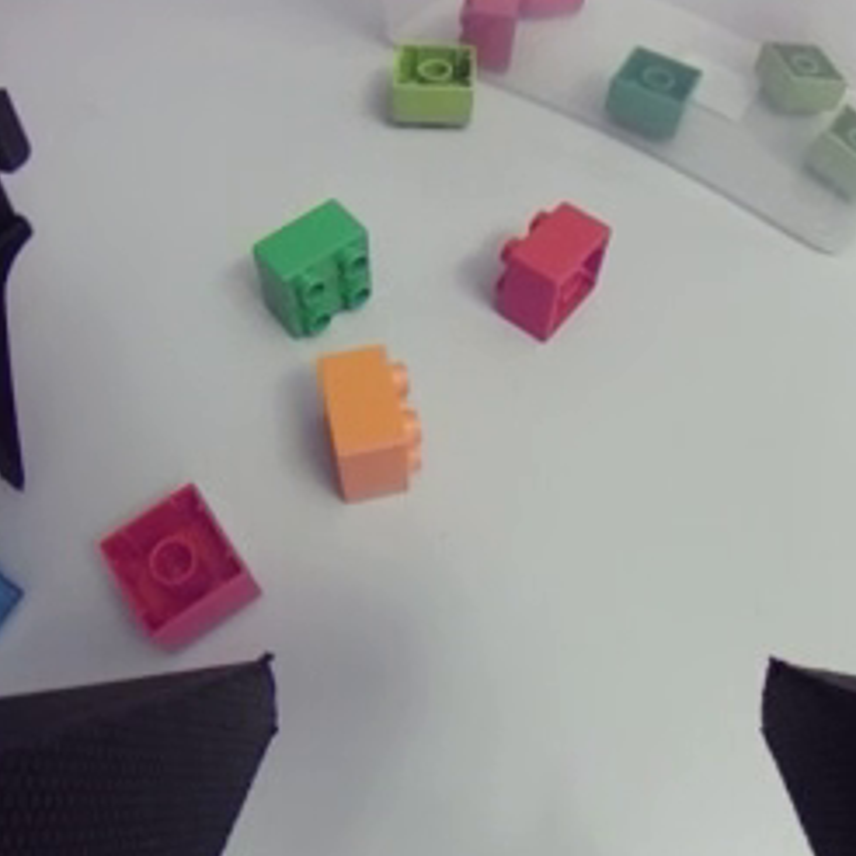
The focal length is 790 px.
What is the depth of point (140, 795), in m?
0.06
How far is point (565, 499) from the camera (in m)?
0.24
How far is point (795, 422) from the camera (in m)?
0.26
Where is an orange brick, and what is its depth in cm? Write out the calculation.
Pixel: (363, 381)
Edges: (328, 430), (413, 414)
Span in pixels = sqrt((413 - 328)**2 + (430 - 414)**2) = 86 px
Physical span ~ 2.3 cm
Depth = focal length * physical span / span in pixels = 790 * 2.3 / 86 = 21.1 cm
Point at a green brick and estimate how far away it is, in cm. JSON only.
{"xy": [318, 276], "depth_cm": 22.7}
